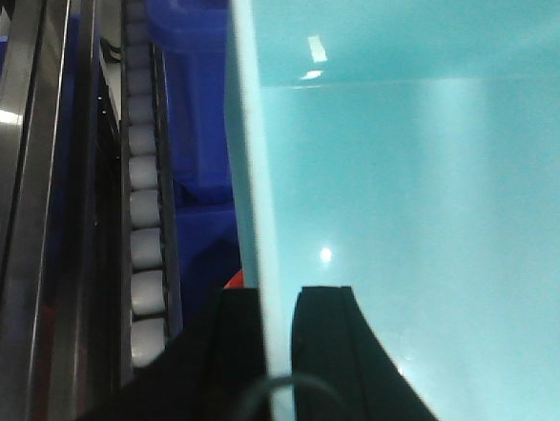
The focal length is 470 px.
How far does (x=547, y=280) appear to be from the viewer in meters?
0.213

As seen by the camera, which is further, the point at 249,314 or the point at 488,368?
the point at 488,368

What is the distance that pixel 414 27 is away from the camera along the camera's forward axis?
0.601ft

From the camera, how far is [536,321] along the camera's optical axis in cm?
20.8

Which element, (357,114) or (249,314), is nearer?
(249,314)

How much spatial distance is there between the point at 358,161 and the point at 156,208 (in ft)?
0.703

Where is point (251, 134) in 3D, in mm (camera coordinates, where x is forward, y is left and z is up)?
(98, 6, 16)

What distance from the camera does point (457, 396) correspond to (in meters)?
0.197

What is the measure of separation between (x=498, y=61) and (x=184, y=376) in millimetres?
207

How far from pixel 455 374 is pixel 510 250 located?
0.196ft

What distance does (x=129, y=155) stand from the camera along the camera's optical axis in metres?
0.407

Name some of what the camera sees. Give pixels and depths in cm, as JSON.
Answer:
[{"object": "turquoise bin", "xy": [418, 215], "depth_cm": 21.0}]

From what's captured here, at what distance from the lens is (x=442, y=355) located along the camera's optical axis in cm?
19.9

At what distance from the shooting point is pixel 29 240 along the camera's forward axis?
0.336m

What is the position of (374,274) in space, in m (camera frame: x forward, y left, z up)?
(0.203, -0.040, -0.027)

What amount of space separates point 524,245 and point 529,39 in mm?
90

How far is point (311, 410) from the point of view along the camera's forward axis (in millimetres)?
71

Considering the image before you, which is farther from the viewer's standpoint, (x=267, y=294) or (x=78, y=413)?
(x=78, y=413)
